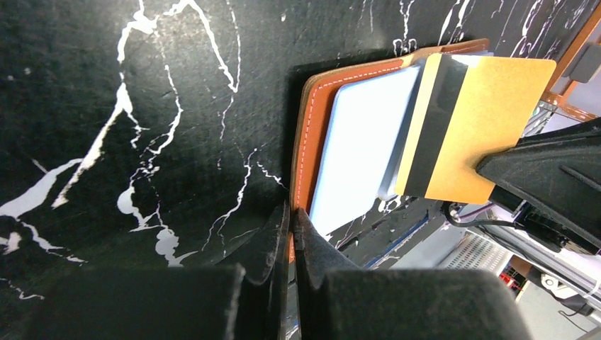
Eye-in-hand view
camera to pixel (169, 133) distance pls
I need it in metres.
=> About 0.089 m.
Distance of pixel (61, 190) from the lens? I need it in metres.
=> About 0.078 m.
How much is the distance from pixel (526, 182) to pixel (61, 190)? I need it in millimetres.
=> About 199 mm.
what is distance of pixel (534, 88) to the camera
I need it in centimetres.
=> About 13.7 cm.
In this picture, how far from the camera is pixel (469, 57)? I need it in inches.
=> About 5.3 in.
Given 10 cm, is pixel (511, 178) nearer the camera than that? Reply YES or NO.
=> NO.
